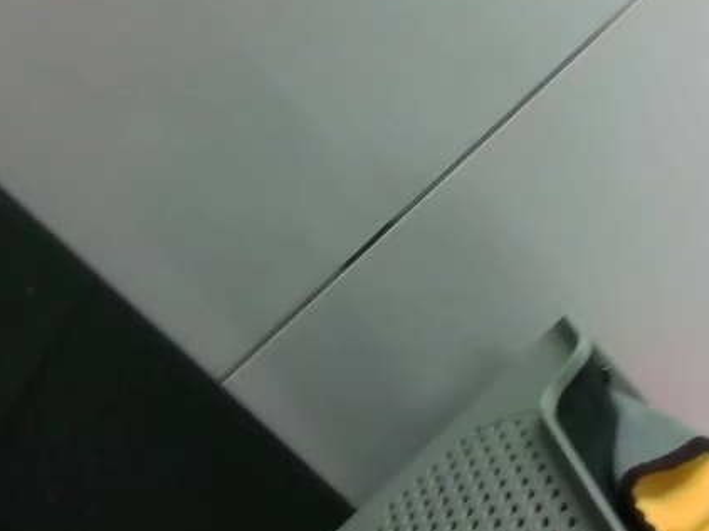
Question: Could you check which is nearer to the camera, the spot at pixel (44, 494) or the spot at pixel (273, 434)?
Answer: the spot at pixel (44, 494)

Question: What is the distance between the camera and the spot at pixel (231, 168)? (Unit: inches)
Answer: 24.6 inches

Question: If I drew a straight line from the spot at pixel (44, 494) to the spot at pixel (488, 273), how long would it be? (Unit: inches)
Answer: 12.5 inches

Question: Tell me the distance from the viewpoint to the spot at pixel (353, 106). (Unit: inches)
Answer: 24.2 inches

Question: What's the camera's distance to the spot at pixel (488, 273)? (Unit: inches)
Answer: 25.5 inches

